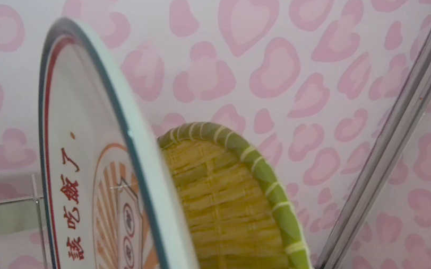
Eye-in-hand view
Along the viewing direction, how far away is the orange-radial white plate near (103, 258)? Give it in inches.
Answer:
Its depth is about 7.0 inches.
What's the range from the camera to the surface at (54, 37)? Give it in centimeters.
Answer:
Looks like 13.4 centimeters.
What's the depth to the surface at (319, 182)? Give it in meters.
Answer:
Approximately 0.607 meters.
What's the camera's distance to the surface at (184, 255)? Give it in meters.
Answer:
It's 0.059 meters away.
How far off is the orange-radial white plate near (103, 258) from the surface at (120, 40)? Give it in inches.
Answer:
It comes to 9.8 inches.
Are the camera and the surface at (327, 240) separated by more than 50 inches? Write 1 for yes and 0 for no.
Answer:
0
